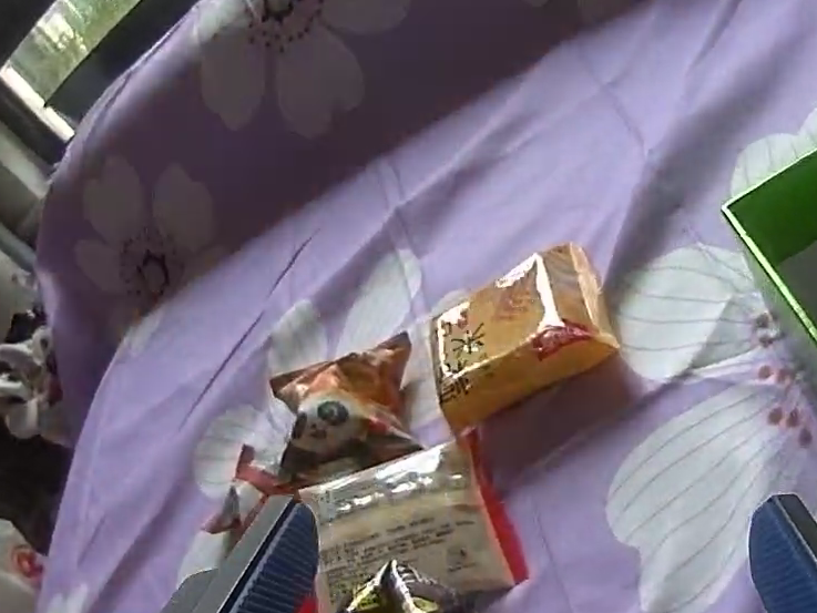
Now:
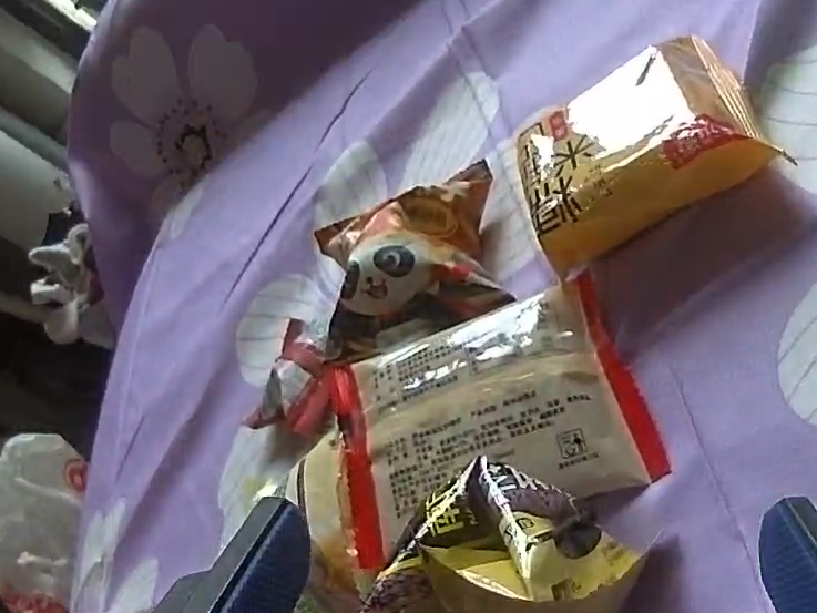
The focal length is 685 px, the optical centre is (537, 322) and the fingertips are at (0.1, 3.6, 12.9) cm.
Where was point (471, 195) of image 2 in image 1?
[394, 361]
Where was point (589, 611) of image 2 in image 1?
out of view
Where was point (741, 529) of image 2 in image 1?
out of view
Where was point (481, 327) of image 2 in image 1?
[396, 468]
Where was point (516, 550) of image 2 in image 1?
out of view
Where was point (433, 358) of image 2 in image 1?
[360, 489]
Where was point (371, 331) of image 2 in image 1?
[314, 465]
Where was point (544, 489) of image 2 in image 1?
[435, 584]
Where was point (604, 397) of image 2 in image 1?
[484, 522]
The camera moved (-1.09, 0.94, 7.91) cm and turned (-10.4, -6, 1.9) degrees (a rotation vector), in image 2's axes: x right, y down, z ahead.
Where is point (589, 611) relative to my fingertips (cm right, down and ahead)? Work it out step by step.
Same point in image 1: out of view, so can't triangulate
Depth: about 14.7 cm
Right of the camera: about 1.2 cm
Down from the camera: about 6.6 cm
From the fingertips = (right, down, depth) - fingertips = (1.2, 6.6, 14.7) - (0.1, 3.6, 12.9) = (1.1, 3.0, 1.8) cm
Is that point where the fingertips would close? no
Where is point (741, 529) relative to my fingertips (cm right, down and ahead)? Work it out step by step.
Same point in image 1: out of view, so can't triangulate
Depth: about 16.2 cm
Right of the camera: about 5.1 cm
Down from the camera: about 5.2 cm
From the fingertips = (right, down, depth) - fingertips = (5.1, 5.2, 16.2) - (0.1, 3.6, 12.9) = (5.0, 1.6, 3.3) cm
Is that point where the fingertips would close? no
